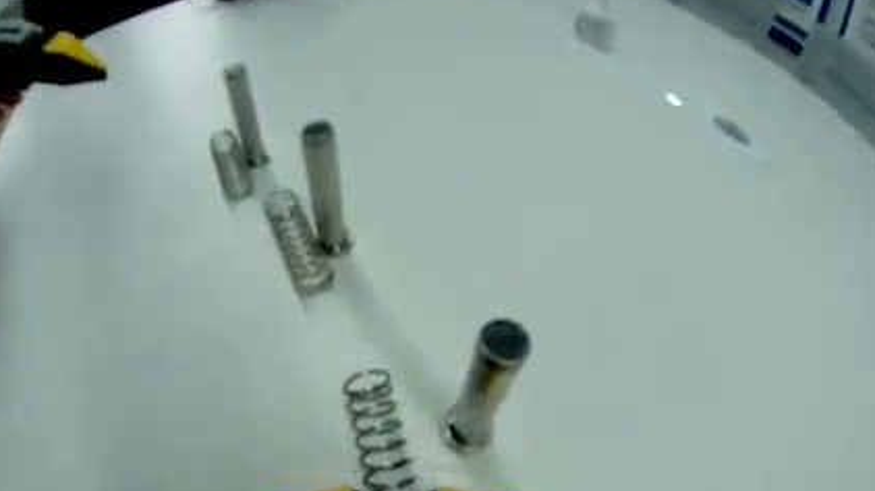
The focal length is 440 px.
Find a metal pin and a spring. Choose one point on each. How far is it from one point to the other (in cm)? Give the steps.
Metal pin: at (484, 380), depth ≈ 9.6 cm
Spring: at (376, 429), depth ≈ 13.5 cm
Offset in the image plane ≈ 3.6 cm
Depth offset = 13.5 - 9.6 = 3.9 cm
Total distance = √(offset in the image plane² + depth offset²) = √(3.6² + 3.9²) = 5.3 cm
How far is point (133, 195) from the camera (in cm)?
21.1
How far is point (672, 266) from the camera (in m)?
0.18
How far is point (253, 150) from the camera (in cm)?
21.4
